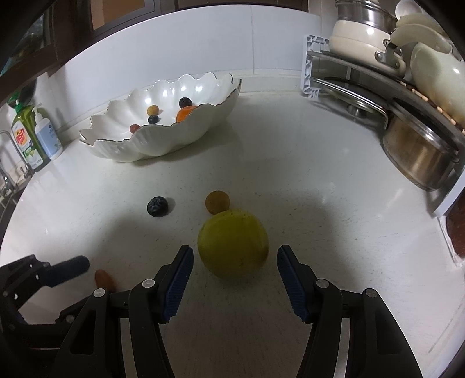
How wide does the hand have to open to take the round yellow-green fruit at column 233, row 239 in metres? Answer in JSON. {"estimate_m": 0.044}
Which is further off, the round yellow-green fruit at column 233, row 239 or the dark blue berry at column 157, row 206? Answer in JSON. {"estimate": "dark blue berry"}
